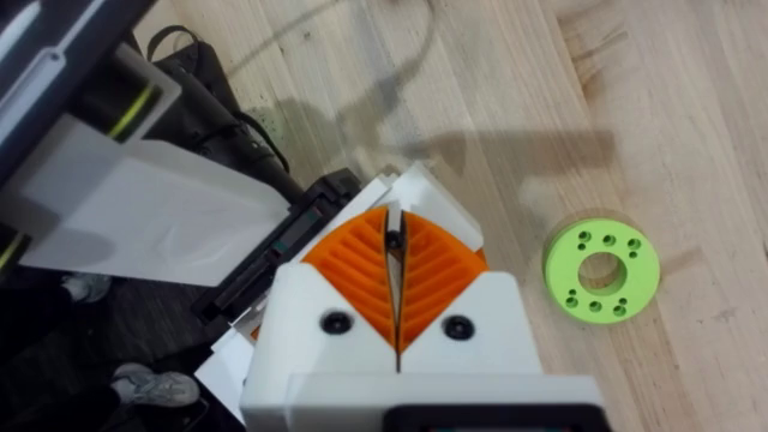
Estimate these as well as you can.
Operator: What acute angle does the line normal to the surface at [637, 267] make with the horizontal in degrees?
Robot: 88 degrees
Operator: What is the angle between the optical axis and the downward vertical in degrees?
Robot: 14 degrees
